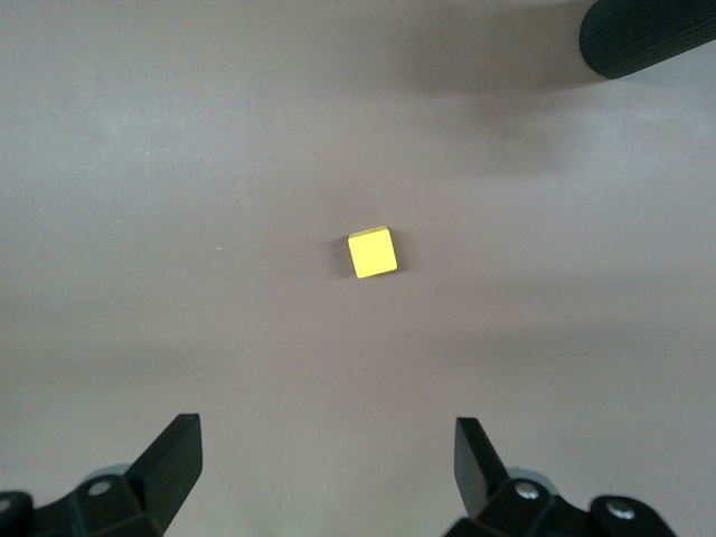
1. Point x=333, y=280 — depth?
571 mm.
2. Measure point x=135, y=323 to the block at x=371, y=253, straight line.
335 mm.
